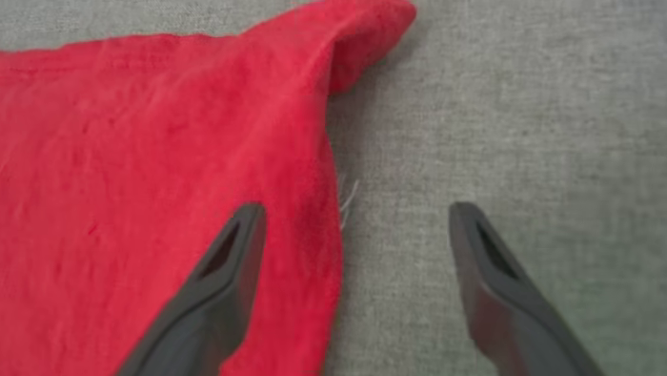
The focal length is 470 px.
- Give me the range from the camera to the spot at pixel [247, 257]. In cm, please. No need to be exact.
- The camera is 9cm from the spot at pixel [247, 257].
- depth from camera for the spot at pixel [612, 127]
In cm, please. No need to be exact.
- The camera is 12cm from the spot at pixel [612, 127].
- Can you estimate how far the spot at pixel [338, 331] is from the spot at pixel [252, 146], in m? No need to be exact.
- About 0.06m.
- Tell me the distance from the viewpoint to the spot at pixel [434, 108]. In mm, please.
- Maybe 140mm.
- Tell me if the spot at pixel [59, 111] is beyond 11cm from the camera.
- Yes.
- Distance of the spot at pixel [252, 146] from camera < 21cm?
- Yes.
